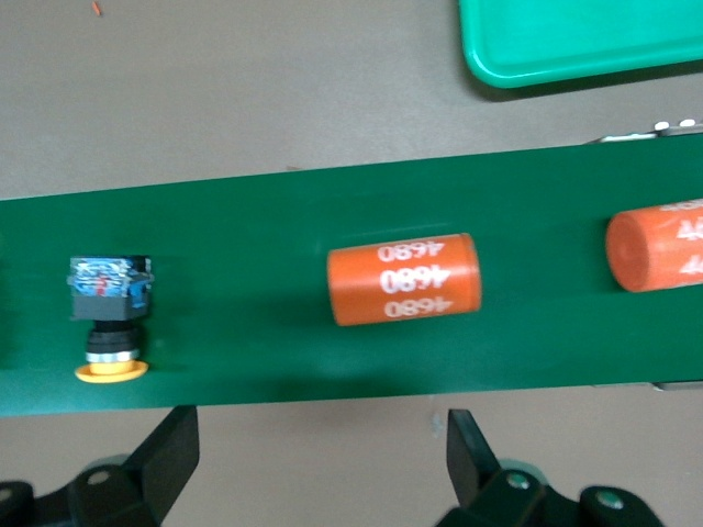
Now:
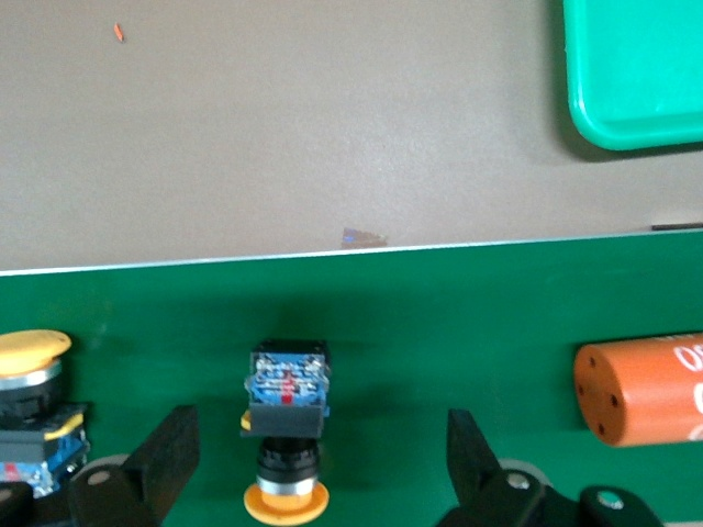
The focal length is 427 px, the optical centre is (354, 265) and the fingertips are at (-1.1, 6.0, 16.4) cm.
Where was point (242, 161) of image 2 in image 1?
[199, 113]
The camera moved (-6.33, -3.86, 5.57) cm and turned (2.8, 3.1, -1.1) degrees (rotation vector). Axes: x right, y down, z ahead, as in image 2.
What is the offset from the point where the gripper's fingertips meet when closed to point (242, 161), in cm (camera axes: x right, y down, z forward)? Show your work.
In image 1: (199, 113)
Lens distortion: small
Corrected for the turn = (199, 113) rotated by (-2.8, -3.1, 1.1) degrees = (178, 130)
Disparity in x = 178 − 242 = -64 px
Pixels from centre = 178 − 354 = -176 px
Depth = (focal length × move right − pixels from centre × move ahead) / disparity = (427 × (-6.33) − (-176) × 5.57) / (-64) = (-2702.91 − (-980.32)) / (-64) = -1722.59 / (-64) = 26.9 cm
Right of the camera = (x − centre x) × depth / focal length = (242 − 354) × 26.9 / 427 = -7.1 cm
Down from the camera = (y − centre y) × depth / focal length = (161 − 265) × 26.9 / 427 = -6.6 cm
From the fingertips = (right, down, depth) − fingertips = (-7.1, -6.6, 26.9) − (-1.1, 6.0, 16.4) = (-6.0, -12.6, 10.5) cm
Between the fingers? no
